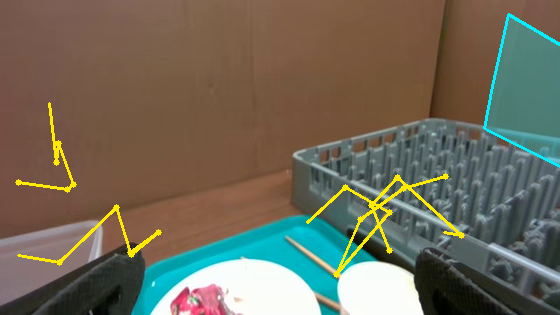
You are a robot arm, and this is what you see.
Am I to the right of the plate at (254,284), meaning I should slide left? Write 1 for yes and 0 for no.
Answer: 1
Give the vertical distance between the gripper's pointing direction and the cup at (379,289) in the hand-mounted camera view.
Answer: Down by 157 millimetres
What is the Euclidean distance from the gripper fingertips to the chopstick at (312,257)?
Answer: 341 millimetres
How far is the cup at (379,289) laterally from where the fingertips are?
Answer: Right by 95 millimetres
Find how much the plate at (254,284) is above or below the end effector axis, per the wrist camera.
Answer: Down by 235 millimetres
